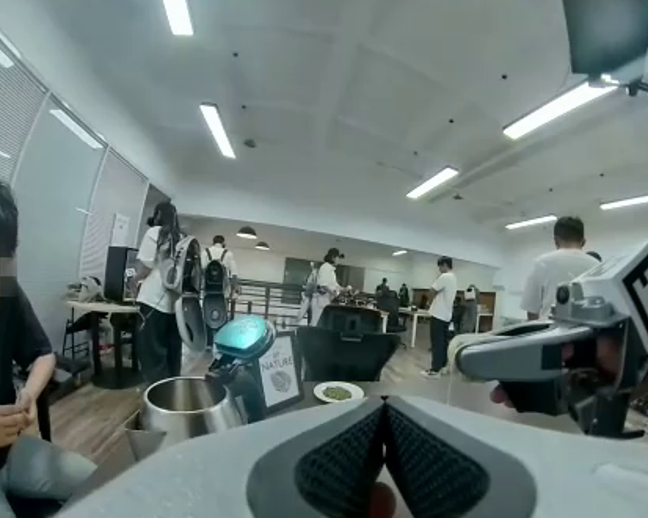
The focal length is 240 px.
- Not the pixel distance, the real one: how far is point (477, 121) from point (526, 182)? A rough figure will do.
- Around 1.8 meters.
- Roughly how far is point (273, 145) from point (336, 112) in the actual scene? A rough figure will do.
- Around 1.7 meters.
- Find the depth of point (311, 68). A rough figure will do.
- Around 2.8 meters.
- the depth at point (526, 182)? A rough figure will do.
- Around 3.4 meters.
